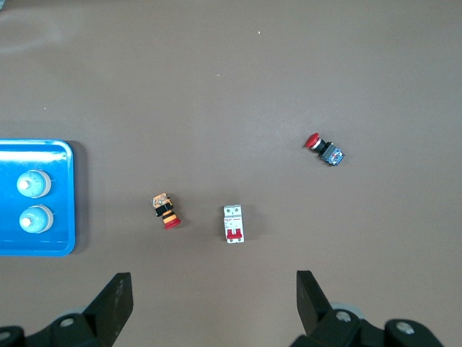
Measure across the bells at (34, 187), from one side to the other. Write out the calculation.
Actual size ≈ 6.1 cm
Edges: (34, 170), (34, 197)
Apparent size = 197 − 170 = 27 px
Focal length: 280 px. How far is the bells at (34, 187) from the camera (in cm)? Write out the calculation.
Depth = focal length × actual size ÷ apparent size = 280 × 6.1 ÷ 27 = 63.3 cm
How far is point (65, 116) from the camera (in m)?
0.64
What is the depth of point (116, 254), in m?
0.65
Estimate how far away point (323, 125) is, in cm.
61.3
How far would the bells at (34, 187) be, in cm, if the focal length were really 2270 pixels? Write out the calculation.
Depth = focal length × actual size ÷ apparent size = 2270 × 6.1 ÷ 27 = 512.9 cm
